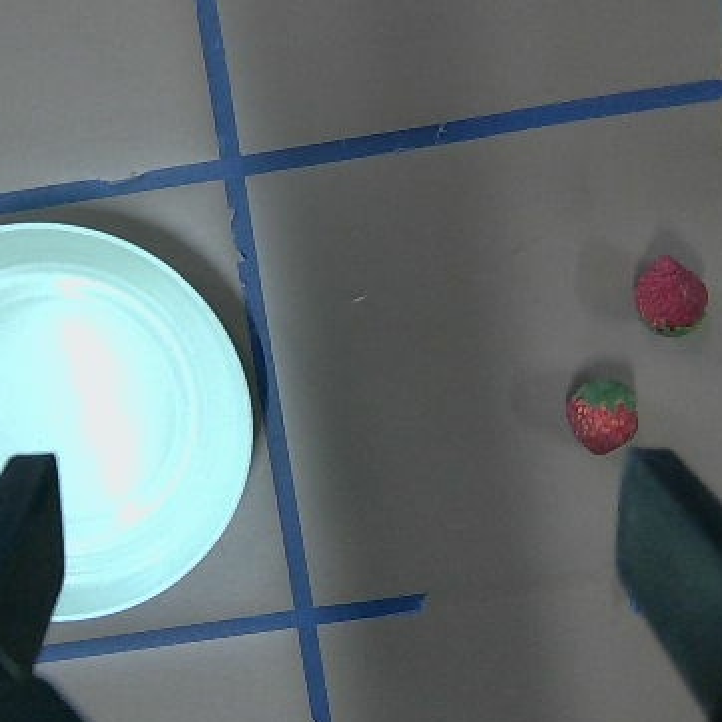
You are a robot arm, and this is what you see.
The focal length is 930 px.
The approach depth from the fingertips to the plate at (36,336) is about 286 mm.
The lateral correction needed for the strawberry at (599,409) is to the right.
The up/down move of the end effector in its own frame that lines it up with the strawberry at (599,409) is 91 mm down.
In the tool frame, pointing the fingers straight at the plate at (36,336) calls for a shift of 132 mm left and 63 mm down.
